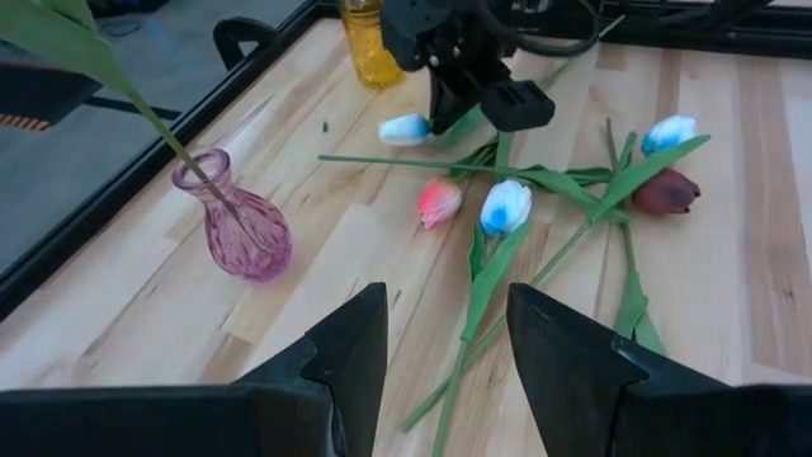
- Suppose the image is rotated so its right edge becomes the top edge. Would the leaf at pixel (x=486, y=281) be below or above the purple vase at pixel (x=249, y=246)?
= above
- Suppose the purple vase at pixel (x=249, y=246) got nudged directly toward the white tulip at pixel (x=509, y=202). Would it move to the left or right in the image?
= right
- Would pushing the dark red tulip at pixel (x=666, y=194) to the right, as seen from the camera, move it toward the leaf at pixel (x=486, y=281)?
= no
